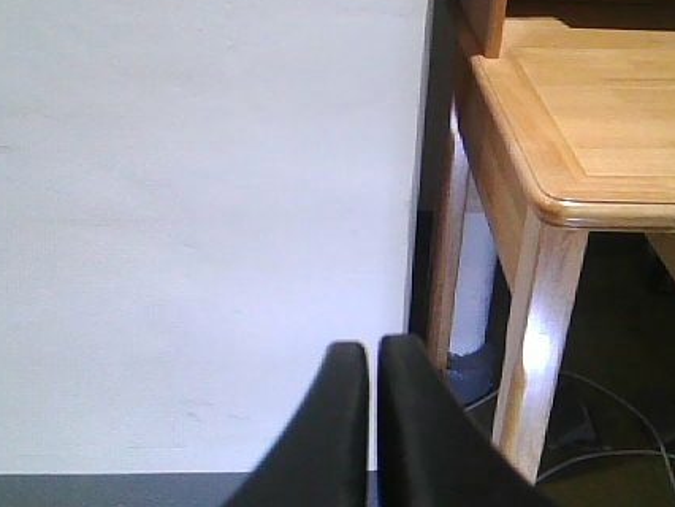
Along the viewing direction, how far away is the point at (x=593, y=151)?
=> 0.626 meters
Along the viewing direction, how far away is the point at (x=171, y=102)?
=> 0.816 meters
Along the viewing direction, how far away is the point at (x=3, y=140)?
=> 0.837 meters
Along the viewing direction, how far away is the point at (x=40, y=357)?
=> 0.998 meters
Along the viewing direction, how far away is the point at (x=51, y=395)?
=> 1.034 meters
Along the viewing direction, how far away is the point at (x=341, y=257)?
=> 0.930 meters
